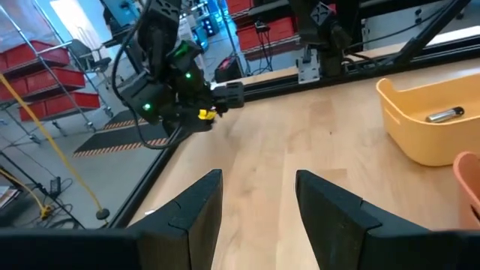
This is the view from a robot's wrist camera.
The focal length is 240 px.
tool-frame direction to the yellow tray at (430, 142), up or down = down
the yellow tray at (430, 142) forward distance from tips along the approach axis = 168 mm
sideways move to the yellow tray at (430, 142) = 211 mm right
